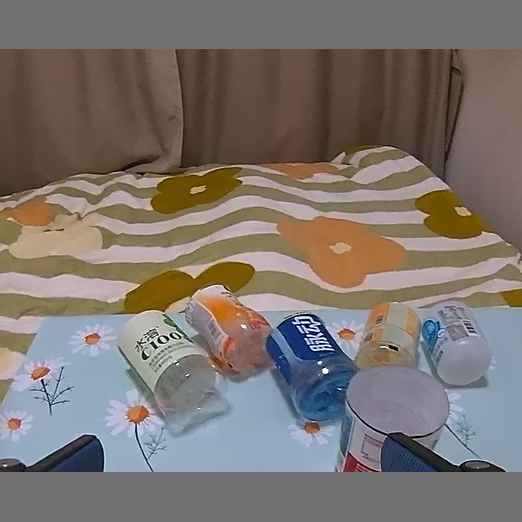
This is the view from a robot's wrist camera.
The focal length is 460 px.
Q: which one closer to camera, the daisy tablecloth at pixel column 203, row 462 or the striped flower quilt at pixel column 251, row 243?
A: The daisy tablecloth.
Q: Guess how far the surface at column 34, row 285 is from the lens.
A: 2.9 ft.
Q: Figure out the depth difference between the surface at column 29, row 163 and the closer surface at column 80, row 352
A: 3.3 ft.
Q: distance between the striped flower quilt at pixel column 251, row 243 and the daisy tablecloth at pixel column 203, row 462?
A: 2.1 ft.
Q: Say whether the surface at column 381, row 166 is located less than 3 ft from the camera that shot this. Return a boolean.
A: False
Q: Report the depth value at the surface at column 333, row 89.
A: 5.1 ft.
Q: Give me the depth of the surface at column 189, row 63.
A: 4.5 ft.
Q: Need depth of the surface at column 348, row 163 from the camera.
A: 5.0 ft.
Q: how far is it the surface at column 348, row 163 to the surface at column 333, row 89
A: 1.0 ft.
